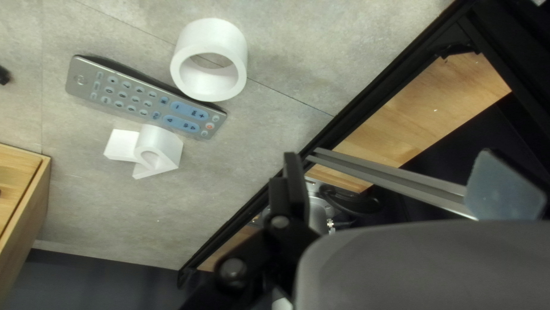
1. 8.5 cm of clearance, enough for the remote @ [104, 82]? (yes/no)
Yes.
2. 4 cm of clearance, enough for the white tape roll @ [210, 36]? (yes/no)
No.
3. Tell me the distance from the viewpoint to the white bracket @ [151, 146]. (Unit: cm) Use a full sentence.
In camera coordinates, the white bracket @ [151, 146] has a depth of 34.5 cm.
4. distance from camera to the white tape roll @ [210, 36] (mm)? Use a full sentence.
The camera is separated from the white tape roll @ [210, 36] by 253 mm.
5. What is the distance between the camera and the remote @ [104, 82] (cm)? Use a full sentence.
The camera sees the remote @ [104, 82] at a depth of 28.9 cm.
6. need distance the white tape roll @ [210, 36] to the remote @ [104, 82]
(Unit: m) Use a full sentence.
Going straight from the white tape roll @ [210, 36] to the remote @ [104, 82] covers 0.117 m.
